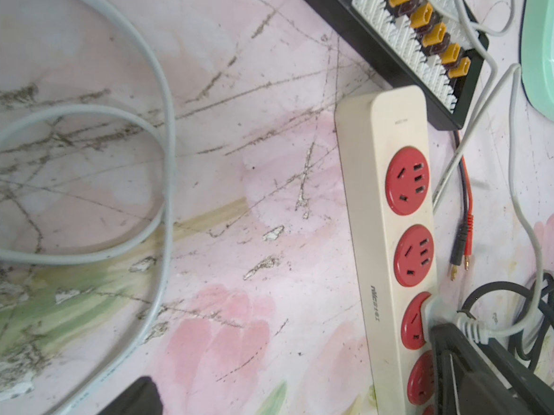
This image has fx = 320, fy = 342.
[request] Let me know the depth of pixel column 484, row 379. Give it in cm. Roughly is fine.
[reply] 8
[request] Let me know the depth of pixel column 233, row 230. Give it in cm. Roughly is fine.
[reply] 16
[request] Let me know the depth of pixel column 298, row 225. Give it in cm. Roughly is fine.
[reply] 18
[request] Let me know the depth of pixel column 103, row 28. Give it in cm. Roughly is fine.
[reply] 13
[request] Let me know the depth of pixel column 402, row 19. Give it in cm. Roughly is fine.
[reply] 17
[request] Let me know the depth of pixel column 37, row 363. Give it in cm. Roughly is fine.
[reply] 13
